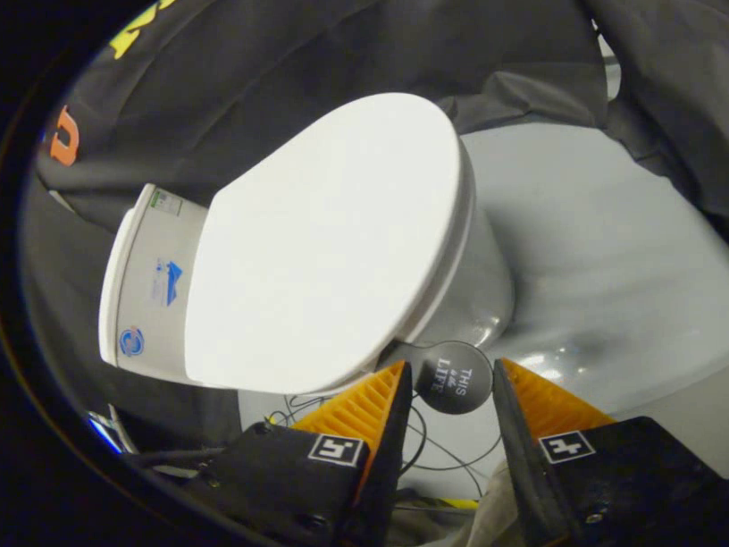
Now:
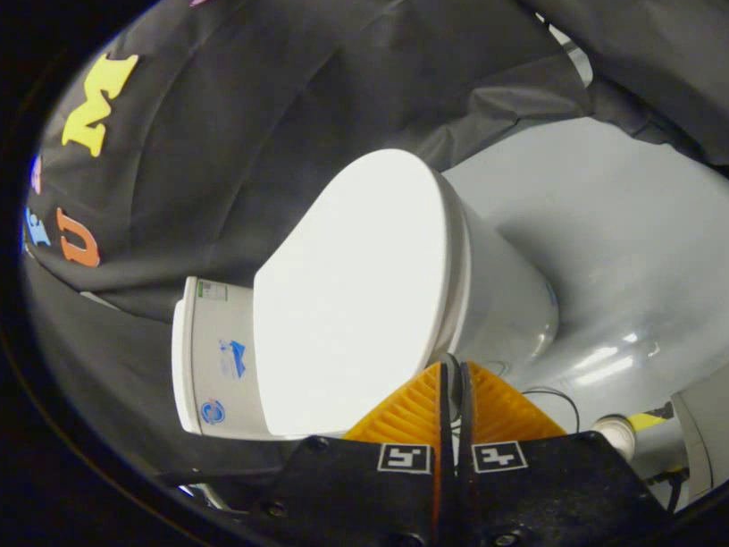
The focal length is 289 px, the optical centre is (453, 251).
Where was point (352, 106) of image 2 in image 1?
[371, 55]
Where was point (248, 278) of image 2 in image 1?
[207, 197]
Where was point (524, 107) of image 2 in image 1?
[539, 102]
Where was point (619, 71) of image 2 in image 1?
[653, 97]
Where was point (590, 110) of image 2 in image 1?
[603, 124]
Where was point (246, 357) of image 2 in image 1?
[180, 283]
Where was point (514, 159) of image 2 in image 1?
[509, 148]
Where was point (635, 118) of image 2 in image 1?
[645, 144]
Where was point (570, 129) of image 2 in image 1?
[576, 135]
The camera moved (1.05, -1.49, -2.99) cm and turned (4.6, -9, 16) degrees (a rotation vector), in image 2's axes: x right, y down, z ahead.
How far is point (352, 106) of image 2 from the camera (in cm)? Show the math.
Same point in image 1: (371, 55)
Lens distortion: too large to triangulate
Depth by eye ≈ 73.0 cm
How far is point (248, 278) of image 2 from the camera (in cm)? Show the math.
Same point in image 1: (207, 197)
Lens distortion: too large to triangulate
Depth by eye ≈ 111.2 cm
